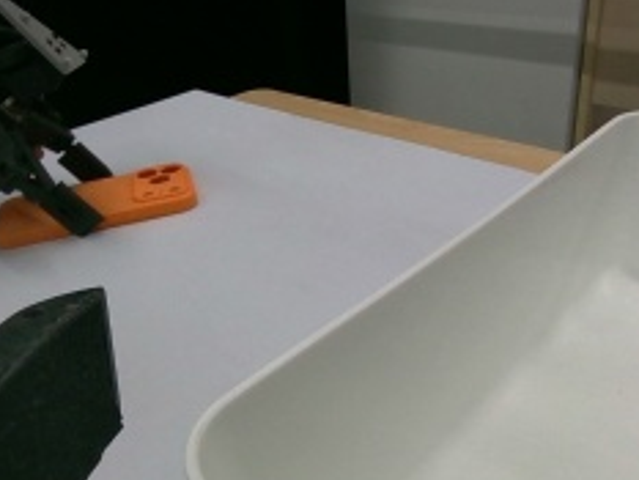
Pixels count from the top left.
Find the distance between the spot at (549, 86) and the camera. I need it in feet.
Answer: 4.9 feet
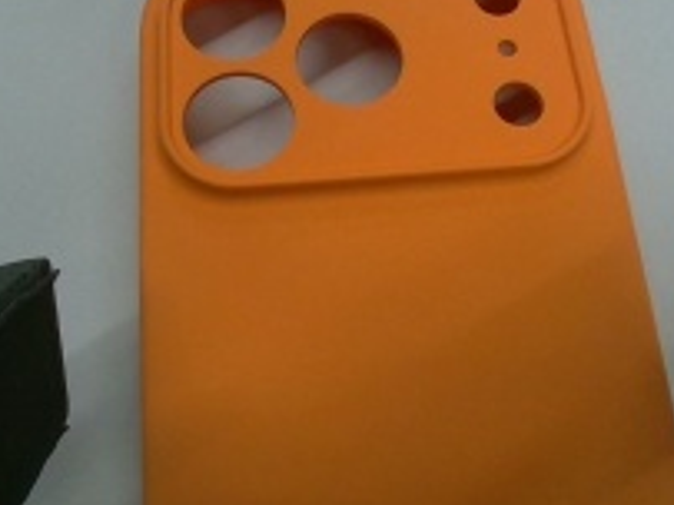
Find the distance between the spot at (665, 490) and the camera. I need it in feet.
Answer: 0.3 feet
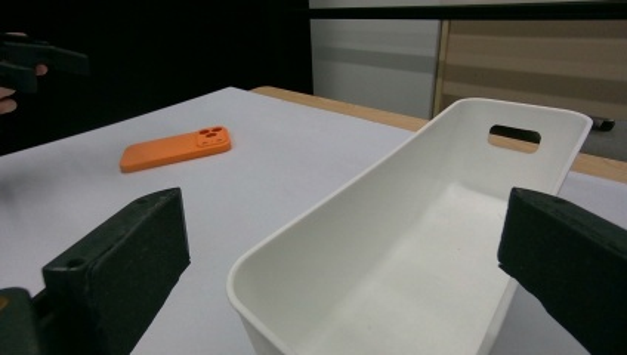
Find the distance between the spot at (395, 70) and the camera. I need it in feet.
Answer: 5.1 feet
